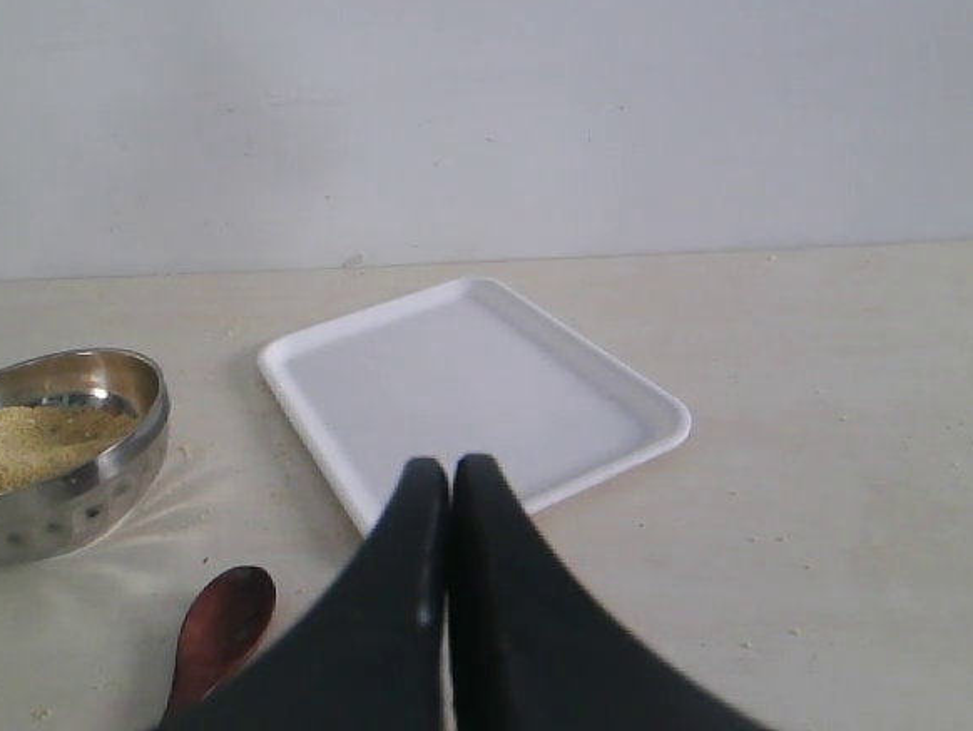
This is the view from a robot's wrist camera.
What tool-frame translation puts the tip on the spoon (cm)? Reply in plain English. The move is 9.9 centimetres left, 19.7 centimetres down and 20.3 centimetres forward.
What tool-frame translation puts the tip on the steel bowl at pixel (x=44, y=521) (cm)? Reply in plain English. The move is 19.4 centimetres left, 17.0 centimetres down and 23.8 centimetres forward.
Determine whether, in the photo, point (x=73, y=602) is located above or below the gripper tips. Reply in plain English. In the photo, point (x=73, y=602) is below the gripper tips.
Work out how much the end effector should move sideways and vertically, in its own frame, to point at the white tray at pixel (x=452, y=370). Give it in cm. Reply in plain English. To line the gripper up with the white tray at pixel (x=452, y=370) in its own frame, it should move 0.4 centimetres right and 16.9 centimetres down.
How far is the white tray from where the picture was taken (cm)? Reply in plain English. I'd say 55.2 centimetres.
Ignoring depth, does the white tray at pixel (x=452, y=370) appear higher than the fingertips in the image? Yes.
